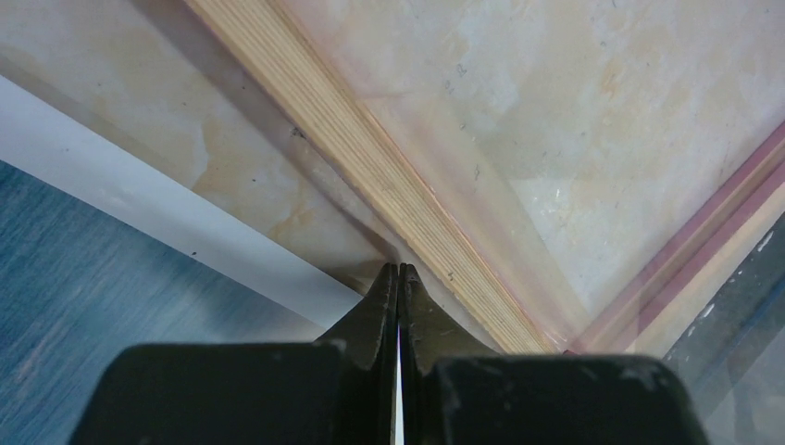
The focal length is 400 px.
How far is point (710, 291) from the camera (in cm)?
27.2
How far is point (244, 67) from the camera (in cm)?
10.7
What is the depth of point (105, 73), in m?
0.10
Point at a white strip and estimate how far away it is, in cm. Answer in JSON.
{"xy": [50, 146], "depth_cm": 9.5}
